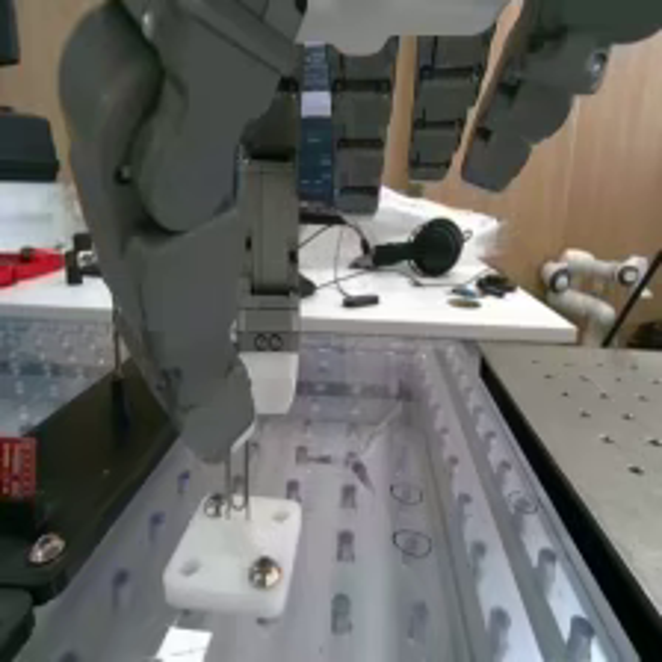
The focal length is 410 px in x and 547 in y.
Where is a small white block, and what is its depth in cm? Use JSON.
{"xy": [237, 548], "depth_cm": 13.9}
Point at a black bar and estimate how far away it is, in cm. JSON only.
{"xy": [96, 459], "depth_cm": 18.0}
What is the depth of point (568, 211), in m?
2.441
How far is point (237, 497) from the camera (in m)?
0.164
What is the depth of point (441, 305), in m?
0.712
